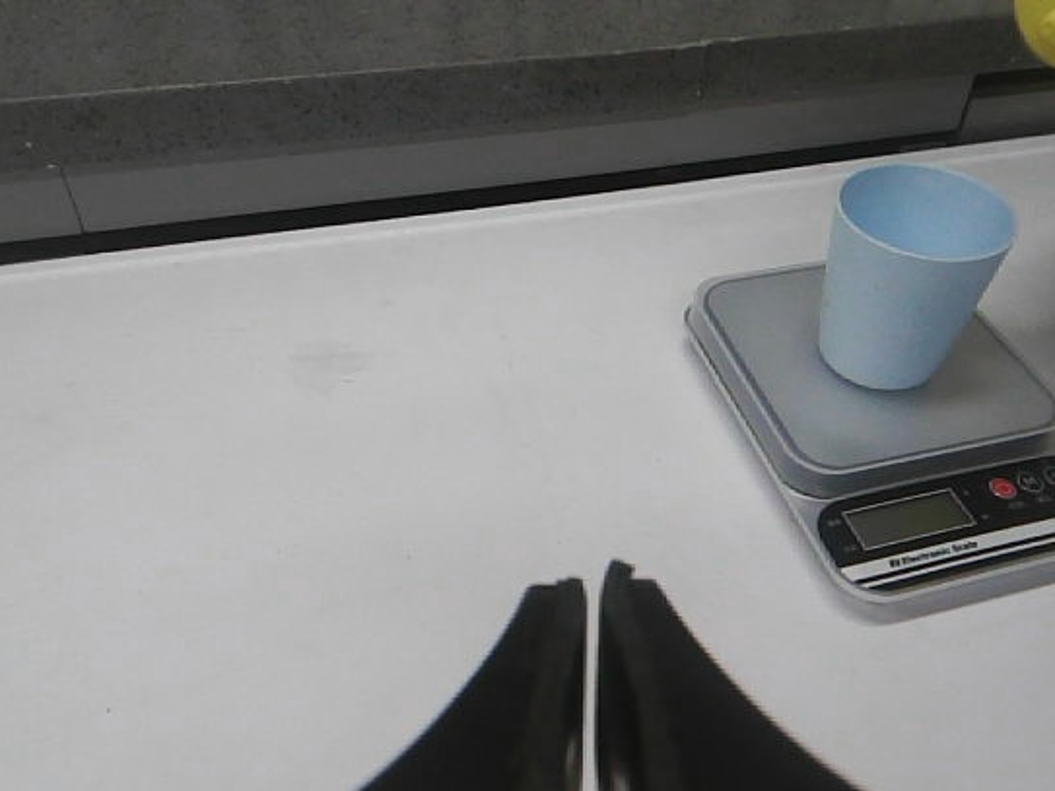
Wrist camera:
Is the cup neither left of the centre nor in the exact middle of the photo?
yes
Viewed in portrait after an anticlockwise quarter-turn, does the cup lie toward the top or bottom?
top
